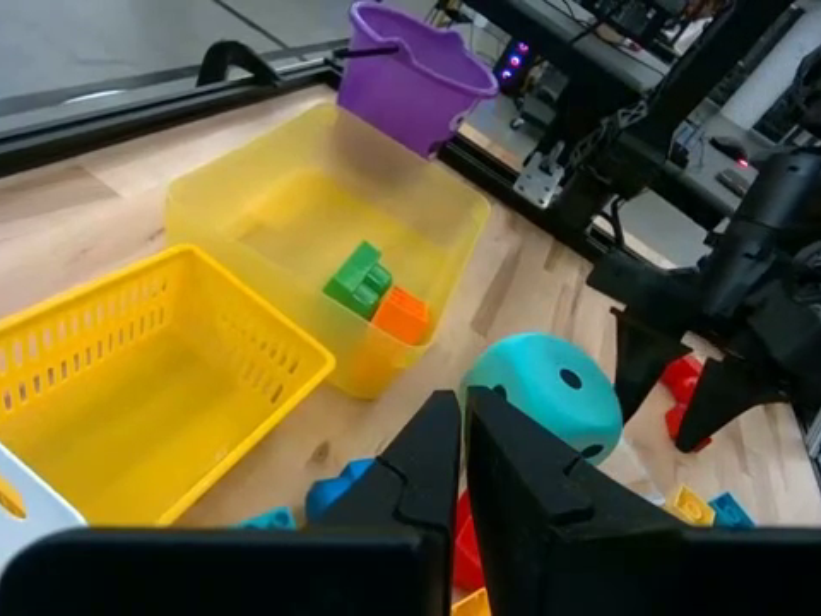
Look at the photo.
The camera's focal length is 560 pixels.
Operator: Sideways distance, fingertips to the orange brick seen at (399, 317) (mm)? A rough figure will do. Answer in a sentence.
Robot: In the left-right direction, the orange brick seen at (399, 317) is displaced from the claw by 18 mm left.
Operator: What's the forward offset of the yellow basket seen at (134, 382) from the fingertips along the tool axis (mm)? A rough figure will do. Answer in a sentence.
Robot: Moving straight along its axis, the tool tip reaches the level of the yellow basket seen at (134, 382) after 178 mm.
Operator: Please say if the yellow basket seen at (134, 382) is on the left or right of the tool. Answer in a sentence.
Robot: From the hand's current position, the yellow basket seen at (134, 382) is to the left.
Operator: Can you tell how far the orange brick seen at (399, 317) is from the camera (mm)? A rough figure will do. Answer in a sentence.
Robot: The orange brick seen at (399, 317) sits 357 mm from the camera.
